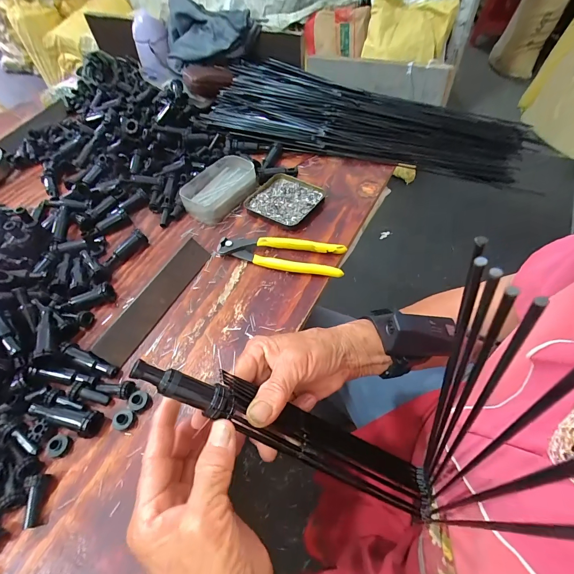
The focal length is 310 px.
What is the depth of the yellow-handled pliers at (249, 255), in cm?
41.3
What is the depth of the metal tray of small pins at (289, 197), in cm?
47.9
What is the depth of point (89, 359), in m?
0.322
